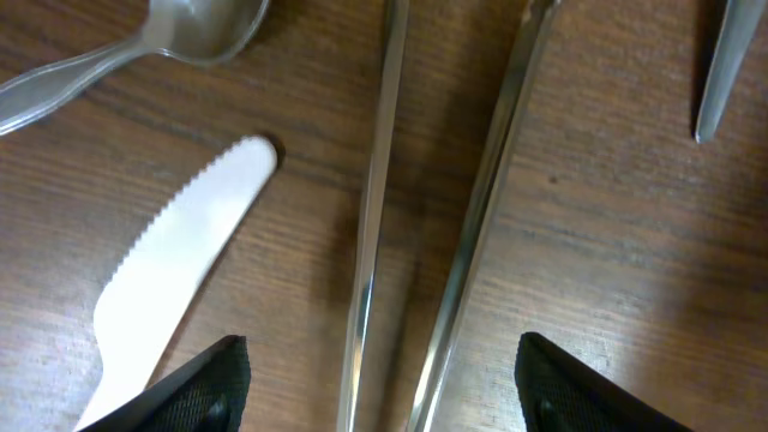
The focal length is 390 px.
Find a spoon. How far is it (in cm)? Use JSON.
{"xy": [198, 31], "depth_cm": 9.8}
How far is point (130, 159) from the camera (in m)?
0.105
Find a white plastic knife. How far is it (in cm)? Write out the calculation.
Pixel: (148, 294)
Opposite edges: (125, 258), (191, 297)
Apparent span = √((191 − 125)² + (297 − 258)²) = 77 px
Real span ≈ 2.1 cm
Distance from the camera = focal length × real span ÷ apparent span = 390 × 2.1 ÷ 77 = 10.6 cm
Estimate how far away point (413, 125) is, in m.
0.105
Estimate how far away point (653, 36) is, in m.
0.101
